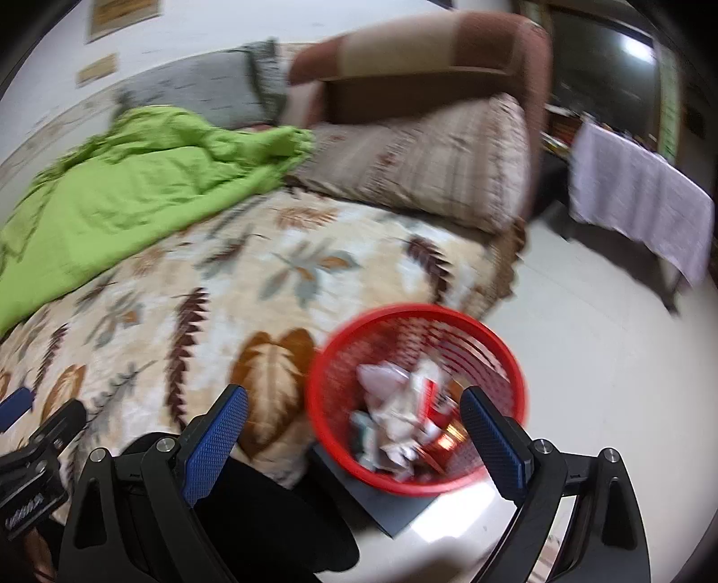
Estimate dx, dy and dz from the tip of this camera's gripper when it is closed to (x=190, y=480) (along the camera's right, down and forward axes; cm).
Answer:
(-4.9, 1.3, -7.2)

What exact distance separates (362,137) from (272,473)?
78.5 cm

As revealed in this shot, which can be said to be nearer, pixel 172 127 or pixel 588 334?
pixel 172 127

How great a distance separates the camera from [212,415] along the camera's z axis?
8.3 cm

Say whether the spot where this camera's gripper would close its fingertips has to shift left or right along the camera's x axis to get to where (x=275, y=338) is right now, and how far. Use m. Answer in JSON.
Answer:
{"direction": "left", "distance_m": 0.091}

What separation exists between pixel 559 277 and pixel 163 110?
5.829 feet

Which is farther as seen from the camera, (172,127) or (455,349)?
(172,127)

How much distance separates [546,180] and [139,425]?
6.103 ft

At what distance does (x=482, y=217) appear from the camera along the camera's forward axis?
16.25 inches

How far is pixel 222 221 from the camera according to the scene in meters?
0.589

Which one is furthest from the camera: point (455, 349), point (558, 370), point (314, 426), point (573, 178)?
point (573, 178)

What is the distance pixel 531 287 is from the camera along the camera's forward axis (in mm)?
1023

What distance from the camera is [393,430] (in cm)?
25.7

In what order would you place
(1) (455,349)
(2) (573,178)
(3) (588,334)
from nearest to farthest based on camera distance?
(1) (455,349) < (3) (588,334) < (2) (573,178)

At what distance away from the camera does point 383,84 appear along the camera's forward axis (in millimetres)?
609

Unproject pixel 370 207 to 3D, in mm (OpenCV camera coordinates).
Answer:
(34, -215, 557)

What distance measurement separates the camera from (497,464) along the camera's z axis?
71 millimetres

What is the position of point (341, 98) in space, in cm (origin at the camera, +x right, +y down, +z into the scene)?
(-4.6, -74.4, 76.1)

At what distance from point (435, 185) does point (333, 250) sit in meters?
0.224

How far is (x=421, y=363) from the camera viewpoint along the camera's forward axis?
299mm

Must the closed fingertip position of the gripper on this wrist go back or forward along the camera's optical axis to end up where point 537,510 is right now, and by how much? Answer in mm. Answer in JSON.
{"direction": "back", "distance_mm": 89}

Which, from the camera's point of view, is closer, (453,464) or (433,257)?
(453,464)

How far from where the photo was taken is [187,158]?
2.040 ft

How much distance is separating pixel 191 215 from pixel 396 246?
0.527 m

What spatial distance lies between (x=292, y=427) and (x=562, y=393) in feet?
2.736

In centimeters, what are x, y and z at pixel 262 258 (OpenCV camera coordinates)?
(-14.9, -8.1, 42.4)

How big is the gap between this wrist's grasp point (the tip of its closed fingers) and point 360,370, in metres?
0.191
